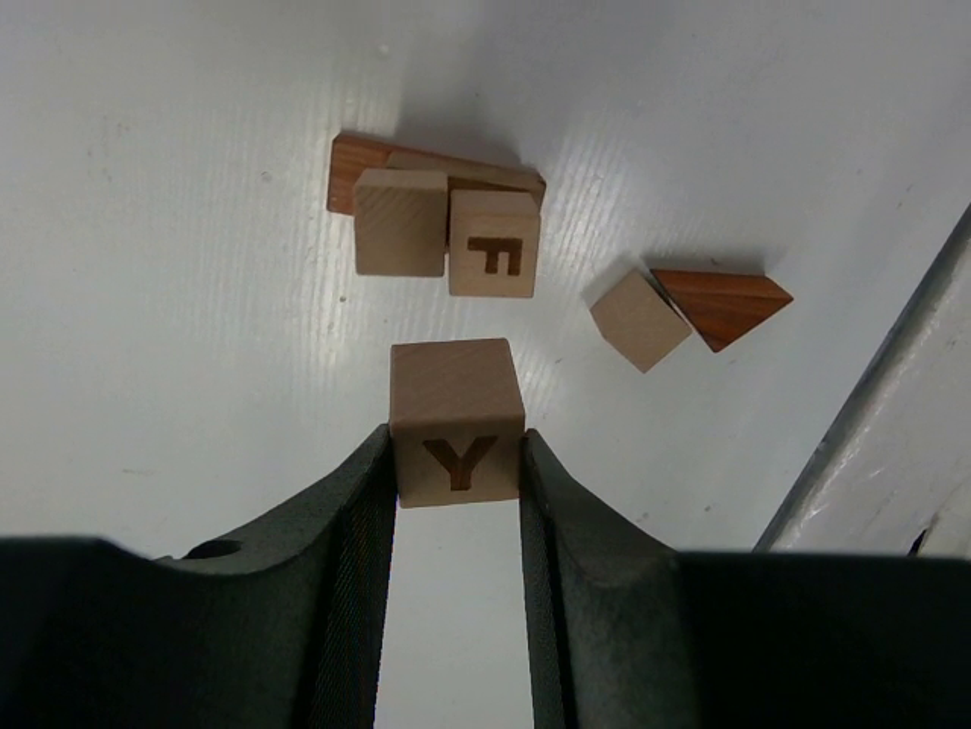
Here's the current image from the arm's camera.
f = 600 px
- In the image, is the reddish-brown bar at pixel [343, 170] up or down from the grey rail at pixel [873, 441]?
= up
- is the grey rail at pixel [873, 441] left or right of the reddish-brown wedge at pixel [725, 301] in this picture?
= right
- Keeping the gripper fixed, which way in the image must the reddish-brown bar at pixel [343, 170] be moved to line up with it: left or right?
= right
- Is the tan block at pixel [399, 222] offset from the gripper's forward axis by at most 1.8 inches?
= yes
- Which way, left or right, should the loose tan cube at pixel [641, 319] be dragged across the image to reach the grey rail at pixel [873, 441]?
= right
